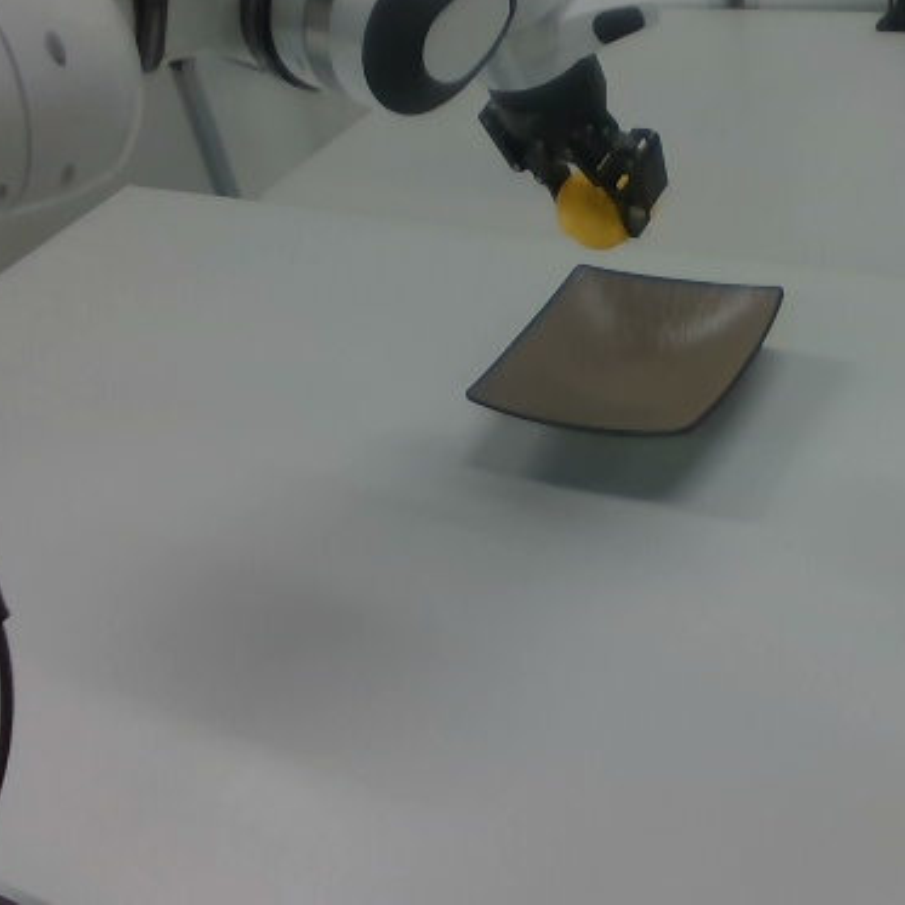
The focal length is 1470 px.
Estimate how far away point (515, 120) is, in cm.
96.0
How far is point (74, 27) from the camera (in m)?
0.625
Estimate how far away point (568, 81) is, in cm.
93.7
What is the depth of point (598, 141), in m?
0.982
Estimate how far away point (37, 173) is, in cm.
63.0
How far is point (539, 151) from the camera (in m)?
1.017
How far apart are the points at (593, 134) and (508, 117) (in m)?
0.058
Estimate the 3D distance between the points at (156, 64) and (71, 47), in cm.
18.9
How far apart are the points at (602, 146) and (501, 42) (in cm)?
12.4
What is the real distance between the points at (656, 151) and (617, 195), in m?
0.050
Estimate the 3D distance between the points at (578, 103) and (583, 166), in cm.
6.4
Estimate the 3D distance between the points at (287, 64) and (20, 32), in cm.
24.1
